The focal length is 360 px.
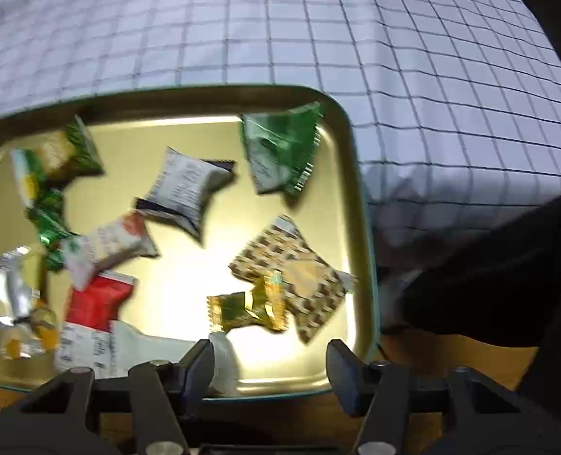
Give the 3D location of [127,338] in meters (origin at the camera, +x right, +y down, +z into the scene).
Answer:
(-0.093, 0.066, 0.198)

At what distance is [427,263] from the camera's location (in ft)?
1.19

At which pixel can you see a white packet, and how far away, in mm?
(148,349), 193 mm

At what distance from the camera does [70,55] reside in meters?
0.30

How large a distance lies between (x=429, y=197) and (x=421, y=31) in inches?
7.82

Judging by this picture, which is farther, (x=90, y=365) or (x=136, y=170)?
(x=136, y=170)

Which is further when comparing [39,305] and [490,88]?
[490,88]

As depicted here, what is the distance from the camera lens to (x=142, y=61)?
0.977ft

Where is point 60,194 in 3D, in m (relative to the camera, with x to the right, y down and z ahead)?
(-0.160, -0.028, 0.230)

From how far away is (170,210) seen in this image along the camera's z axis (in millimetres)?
219

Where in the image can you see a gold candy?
(250, 310)

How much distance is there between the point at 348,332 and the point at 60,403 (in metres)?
0.18

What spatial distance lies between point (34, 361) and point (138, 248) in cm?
11.4

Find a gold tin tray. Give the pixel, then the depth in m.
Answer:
(167,96), 0.243 m

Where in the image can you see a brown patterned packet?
[294, 276]

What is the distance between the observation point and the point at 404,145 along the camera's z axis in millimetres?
273

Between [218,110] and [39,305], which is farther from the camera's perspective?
[218,110]

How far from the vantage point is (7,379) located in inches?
7.47

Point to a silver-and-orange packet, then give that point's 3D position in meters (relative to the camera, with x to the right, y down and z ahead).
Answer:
(14,295), at (-0.180, 0.042, 0.195)

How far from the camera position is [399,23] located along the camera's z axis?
1.093 ft

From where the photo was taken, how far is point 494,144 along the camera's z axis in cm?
28.4

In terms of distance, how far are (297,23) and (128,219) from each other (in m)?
0.25
